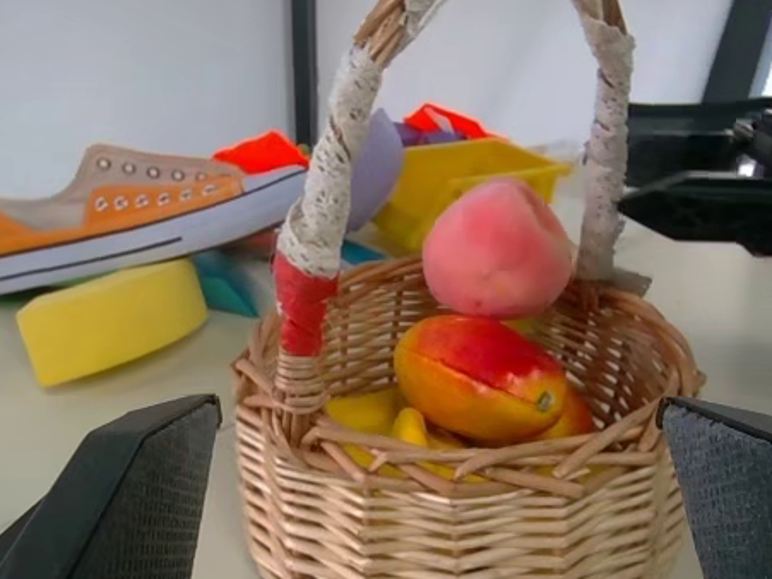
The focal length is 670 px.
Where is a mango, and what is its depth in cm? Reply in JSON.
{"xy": [480, 381], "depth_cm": 27.2}
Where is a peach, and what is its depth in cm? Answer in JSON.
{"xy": [495, 252], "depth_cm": 29.4}
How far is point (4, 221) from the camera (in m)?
0.47
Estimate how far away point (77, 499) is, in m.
0.07
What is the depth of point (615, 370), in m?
0.31
